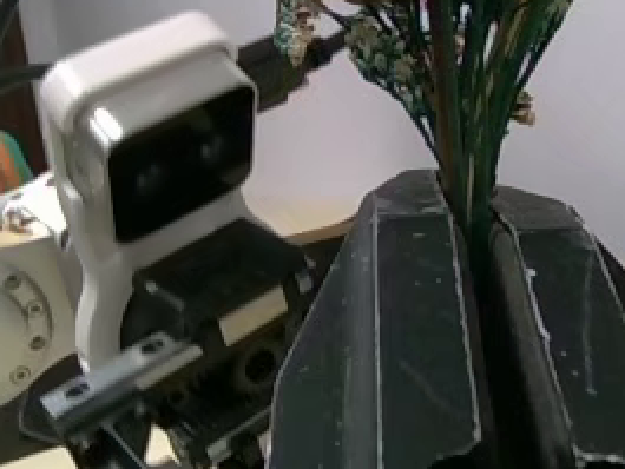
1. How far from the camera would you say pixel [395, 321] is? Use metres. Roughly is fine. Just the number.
0.07
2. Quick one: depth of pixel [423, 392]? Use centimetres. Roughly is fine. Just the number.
6
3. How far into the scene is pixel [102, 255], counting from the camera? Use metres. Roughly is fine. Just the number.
0.24
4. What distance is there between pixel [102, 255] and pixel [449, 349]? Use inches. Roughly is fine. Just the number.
7
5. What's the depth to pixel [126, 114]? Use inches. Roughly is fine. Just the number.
8
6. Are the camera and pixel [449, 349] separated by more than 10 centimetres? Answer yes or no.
No
